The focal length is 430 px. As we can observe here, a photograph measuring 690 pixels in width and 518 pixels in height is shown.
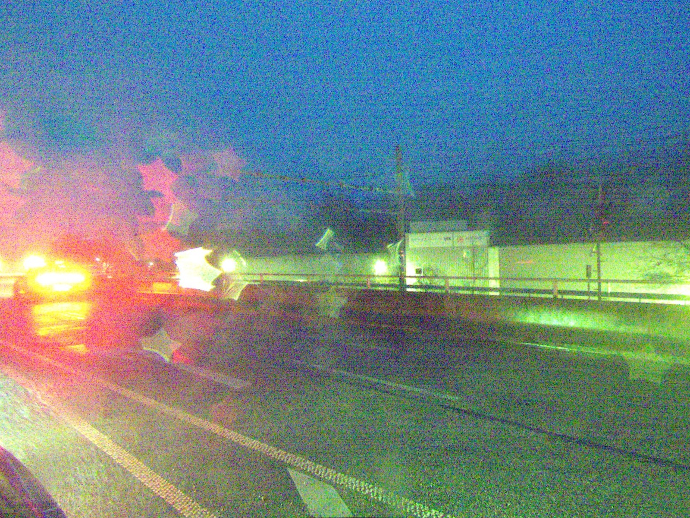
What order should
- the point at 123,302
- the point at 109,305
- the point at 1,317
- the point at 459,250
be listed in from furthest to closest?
1. the point at 459,250
2. the point at 123,302
3. the point at 109,305
4. the point at 1,317

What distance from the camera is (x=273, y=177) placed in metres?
21.7

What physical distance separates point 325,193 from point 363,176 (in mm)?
8159

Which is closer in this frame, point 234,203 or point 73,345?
point 73,345

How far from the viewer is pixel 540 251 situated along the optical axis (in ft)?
138

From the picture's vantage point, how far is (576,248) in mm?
41327

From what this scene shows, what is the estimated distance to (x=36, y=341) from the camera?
29.2ft

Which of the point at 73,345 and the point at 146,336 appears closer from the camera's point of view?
the point at 73,345

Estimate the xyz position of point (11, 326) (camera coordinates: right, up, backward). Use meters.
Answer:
(-8.48, -1.68, -11.21)

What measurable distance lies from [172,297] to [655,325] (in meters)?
15.7

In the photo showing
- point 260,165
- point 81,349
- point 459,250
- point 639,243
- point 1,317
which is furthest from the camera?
point 459,250

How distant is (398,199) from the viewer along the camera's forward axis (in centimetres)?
3023

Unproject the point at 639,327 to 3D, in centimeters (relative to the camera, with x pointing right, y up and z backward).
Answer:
(457, -103, -655)

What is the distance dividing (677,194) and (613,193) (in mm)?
15076

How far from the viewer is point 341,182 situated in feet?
83.5

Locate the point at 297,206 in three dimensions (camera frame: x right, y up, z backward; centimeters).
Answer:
(-250, 274, -2306)

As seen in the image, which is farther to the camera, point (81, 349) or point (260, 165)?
point (81, 349)

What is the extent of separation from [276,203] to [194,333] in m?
12.9

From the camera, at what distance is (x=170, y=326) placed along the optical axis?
1079 cm

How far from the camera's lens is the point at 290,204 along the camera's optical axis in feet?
73.9

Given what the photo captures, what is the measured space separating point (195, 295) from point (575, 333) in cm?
1288

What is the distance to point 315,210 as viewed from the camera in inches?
950

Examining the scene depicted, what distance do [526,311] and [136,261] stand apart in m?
76.8
